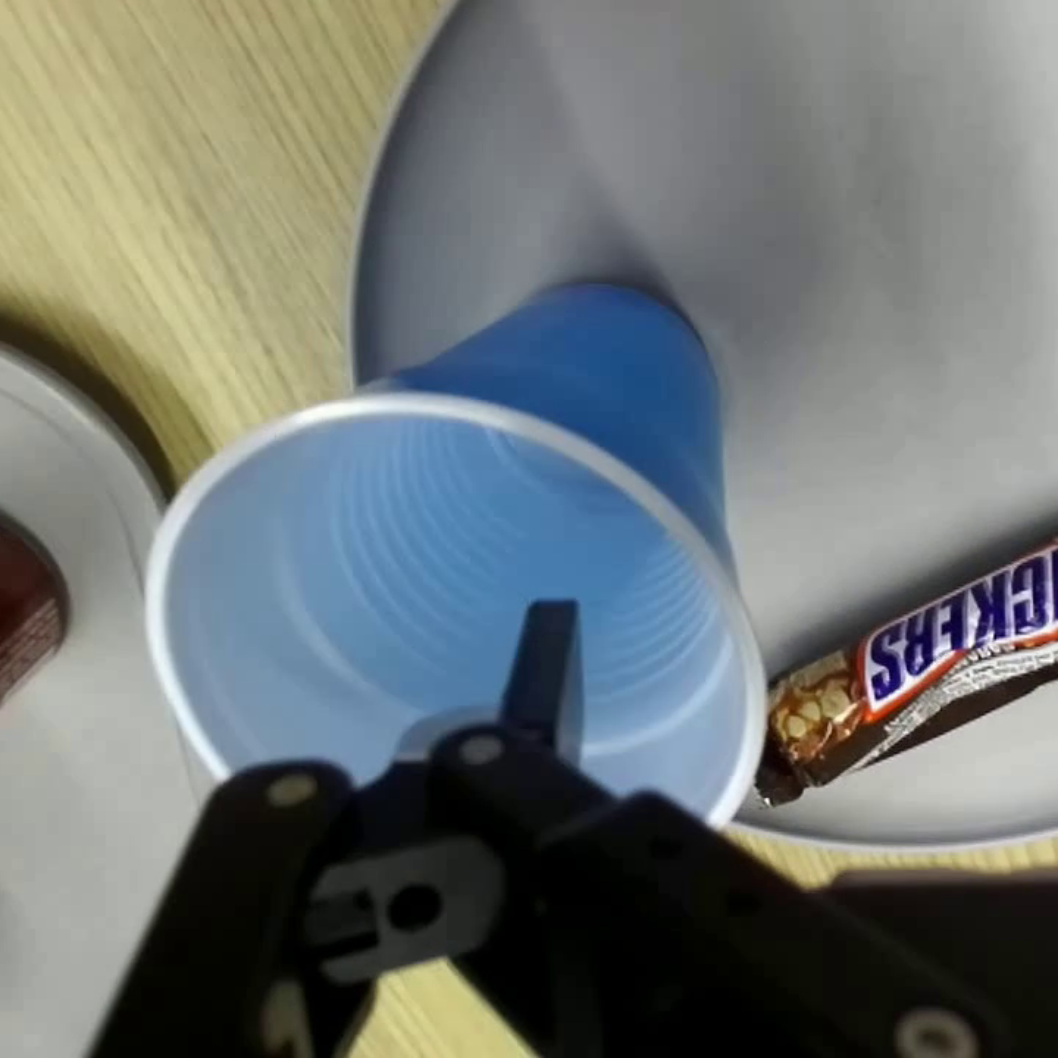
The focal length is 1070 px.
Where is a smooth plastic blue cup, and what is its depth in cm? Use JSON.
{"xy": [504, 482], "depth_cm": 25.6}
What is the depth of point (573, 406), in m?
0.148
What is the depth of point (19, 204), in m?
0.253
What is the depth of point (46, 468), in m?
0.281
